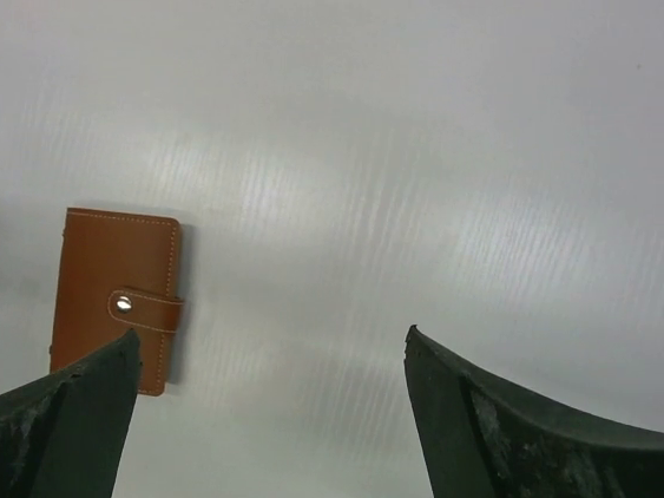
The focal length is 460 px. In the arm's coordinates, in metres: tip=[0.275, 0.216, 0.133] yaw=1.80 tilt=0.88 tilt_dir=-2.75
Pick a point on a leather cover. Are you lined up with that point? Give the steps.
Leather cover: at (117, 254)
Spot straight below the gripper: (319, 318)
Offset right in the image ≈ -0.115 m
Offset up in the image ≈ 0.039 m
Image right, in the arm's axes = (cos(yaw), sin(yaw)) = (cos(1.80), sin(1.80)) = (-0.227, 0.974)
Image up, in the arm's axes = (-sin(yaw), cos(yaw)) = (-0.974, -0.227)
Move = offset right × image right + offset up × image up = -0.115 × (-0.227, 0.974) + 0.039 × (-0.974, -0.227) = (-0.012, -0.121) m
Target = tip + move = (0.275, 0.216) + (-0.012, -0.121) = (0.263, 0.095) m
Distance to move = √((-0.012)² + (-0.121)²) = 0.122 m
Lined up (within 0.02 m)? 0.122 ≥ 0.02, so no
